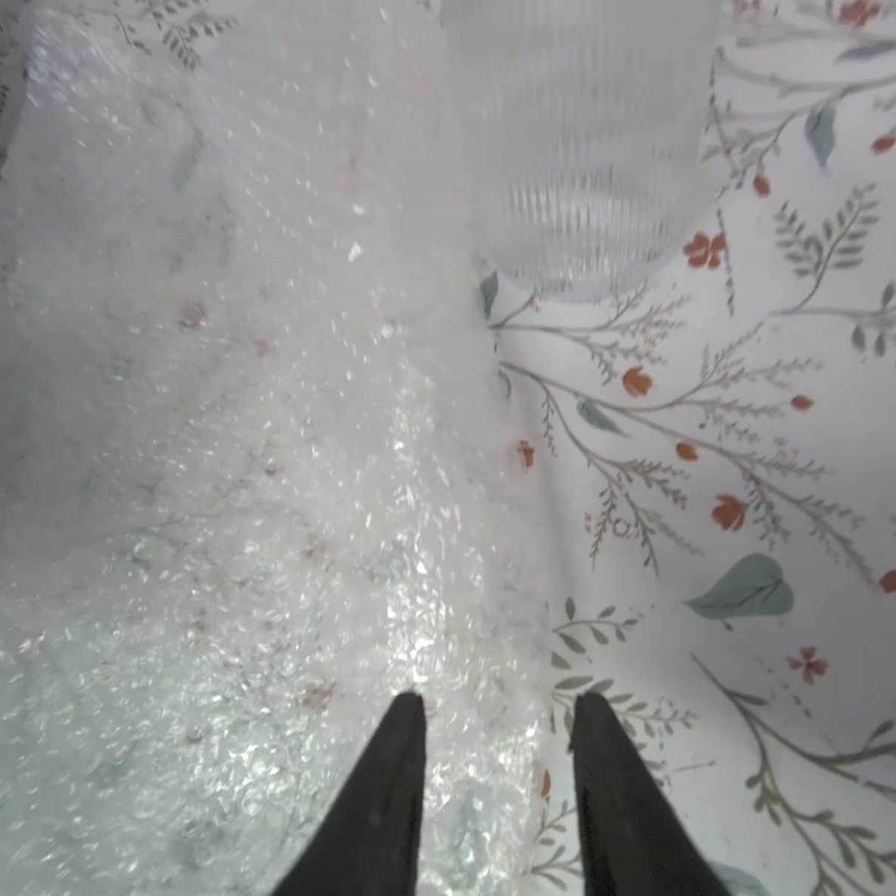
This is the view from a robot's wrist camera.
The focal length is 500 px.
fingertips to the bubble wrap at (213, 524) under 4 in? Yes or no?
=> No
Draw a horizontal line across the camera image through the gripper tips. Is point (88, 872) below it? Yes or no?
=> Yes
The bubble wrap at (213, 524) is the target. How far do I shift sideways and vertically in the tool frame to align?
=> 4.8 in to the left, then 1.5 in down
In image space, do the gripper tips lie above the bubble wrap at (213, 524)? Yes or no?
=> No
